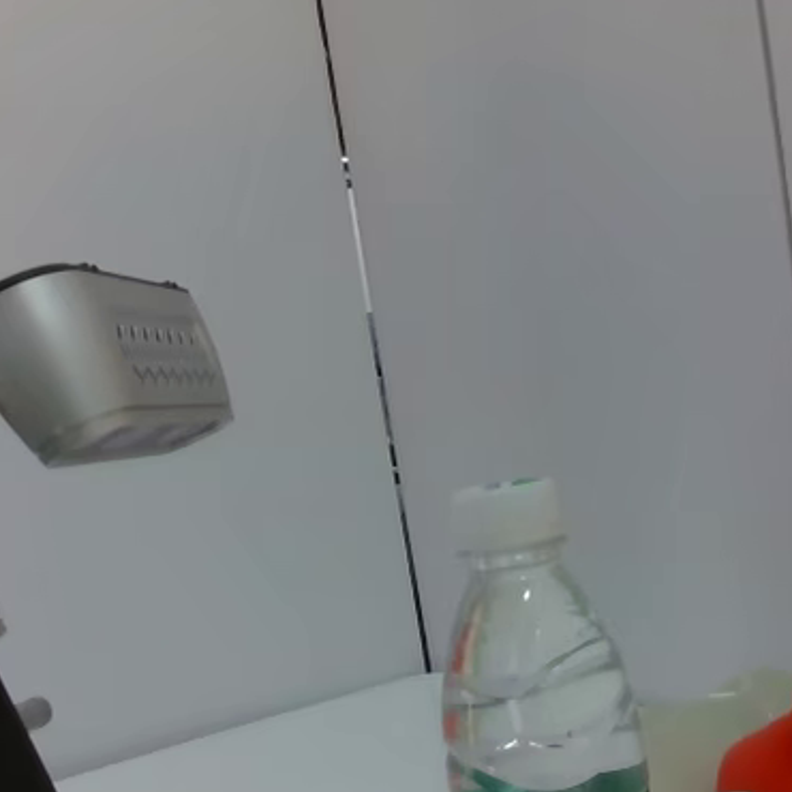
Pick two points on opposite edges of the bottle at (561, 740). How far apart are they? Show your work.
Physical size ≈ 5.9 cm
Edge pixels: (447, 759), (639, 728)
Size in the image = √((639 - 447)² + (759 - 728)²) = 194 px
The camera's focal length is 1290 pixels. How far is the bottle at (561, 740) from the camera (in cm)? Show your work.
Distance from the camera = focal length × physical size / size in the image = 1290 × 5.9 / 194 = 39.2 cm
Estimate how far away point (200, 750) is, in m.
0.87
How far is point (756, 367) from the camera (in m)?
0.68
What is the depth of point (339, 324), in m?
0.96
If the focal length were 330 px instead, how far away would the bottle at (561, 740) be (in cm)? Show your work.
Distance from the camera = focal length × physical size / size in the image = 330 × 5.9 / 194 = 10.0 cm
